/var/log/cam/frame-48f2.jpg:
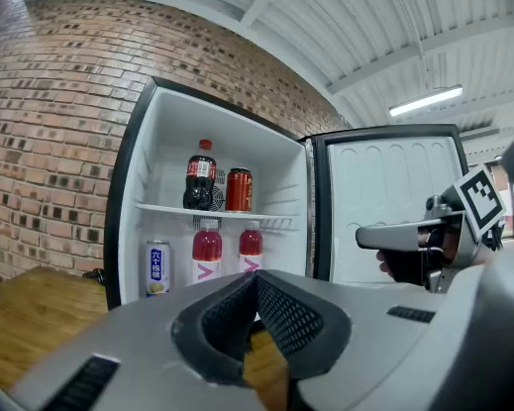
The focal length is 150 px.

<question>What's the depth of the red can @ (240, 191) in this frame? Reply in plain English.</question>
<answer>Close to 35.2 cm.</answer>
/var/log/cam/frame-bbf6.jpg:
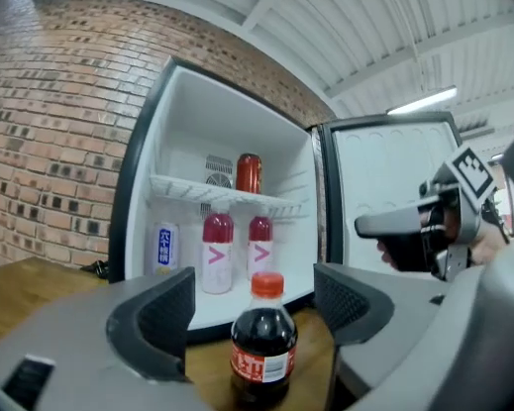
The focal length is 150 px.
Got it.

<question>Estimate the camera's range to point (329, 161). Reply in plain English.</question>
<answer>I'd say 34.6 cm.</answer>
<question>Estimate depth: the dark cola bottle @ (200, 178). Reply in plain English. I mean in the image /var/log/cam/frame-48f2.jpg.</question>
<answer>Maybe 28.0 cm.</answer>
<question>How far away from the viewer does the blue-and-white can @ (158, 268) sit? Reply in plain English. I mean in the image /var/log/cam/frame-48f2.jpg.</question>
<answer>It's about 24.4 cm away.</answer>
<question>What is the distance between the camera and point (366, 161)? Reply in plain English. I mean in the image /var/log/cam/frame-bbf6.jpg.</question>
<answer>31.3 cm from the camera.</answer>
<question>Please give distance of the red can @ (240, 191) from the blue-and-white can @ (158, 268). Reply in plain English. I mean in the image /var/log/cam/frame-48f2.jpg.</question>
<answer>Around 24.2 cm.</answer>
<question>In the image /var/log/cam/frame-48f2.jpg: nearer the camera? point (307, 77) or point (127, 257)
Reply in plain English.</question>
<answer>I'd say point (127, 257).</answer>
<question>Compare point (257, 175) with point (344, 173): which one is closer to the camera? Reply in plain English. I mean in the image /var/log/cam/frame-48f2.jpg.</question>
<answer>Point (344, 173) is closer.</answer>
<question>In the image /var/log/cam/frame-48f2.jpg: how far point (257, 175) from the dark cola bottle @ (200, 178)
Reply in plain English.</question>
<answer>Just about 28.2 cm.</answer>
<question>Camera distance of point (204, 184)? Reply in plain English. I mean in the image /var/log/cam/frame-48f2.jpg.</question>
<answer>It's about 28.5 cm away.</answer>
